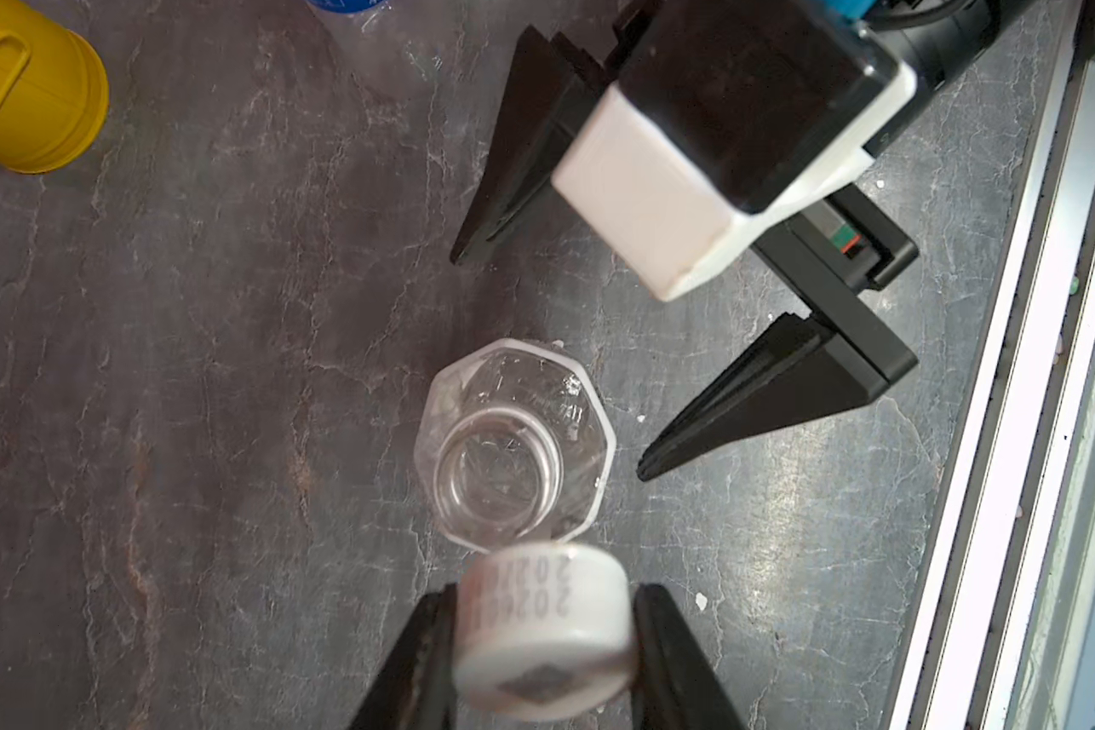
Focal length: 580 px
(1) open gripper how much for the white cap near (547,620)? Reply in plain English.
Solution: I'd estimate 1.0 in.
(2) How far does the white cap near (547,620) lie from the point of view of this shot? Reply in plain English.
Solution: Roughly 3.1 in.
